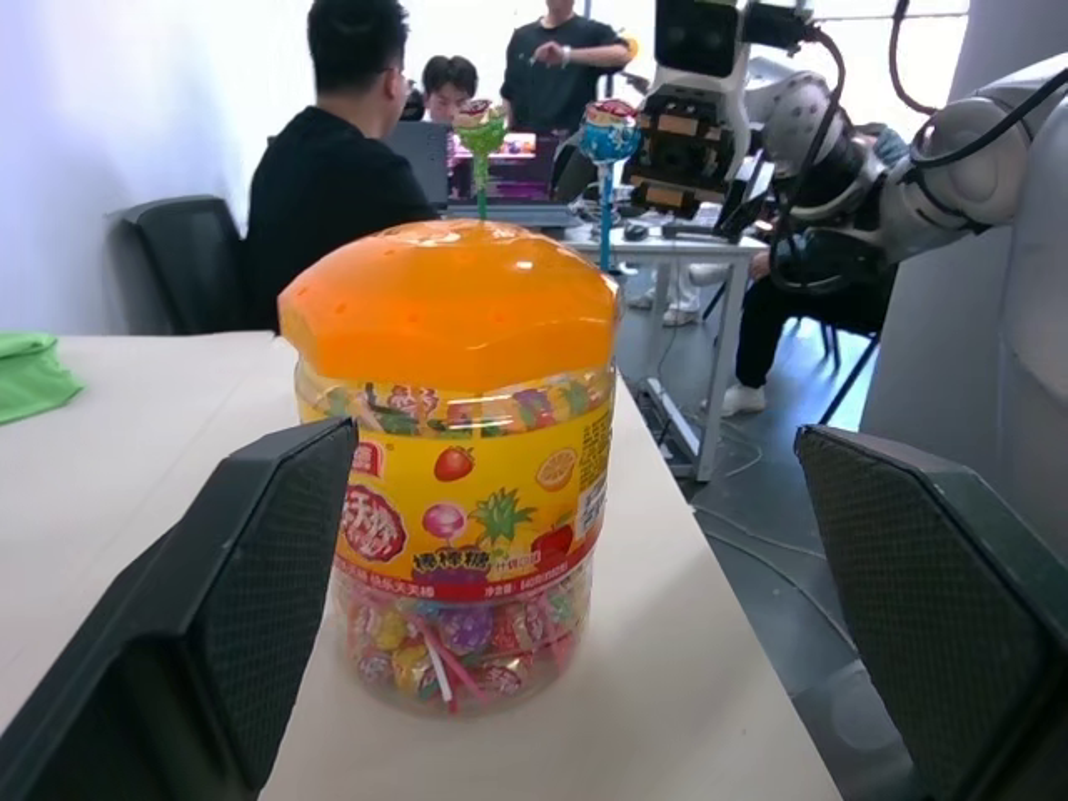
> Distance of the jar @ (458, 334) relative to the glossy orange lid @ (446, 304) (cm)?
approx. 1.2 cm
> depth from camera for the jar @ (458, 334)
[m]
approx. 0.221 m
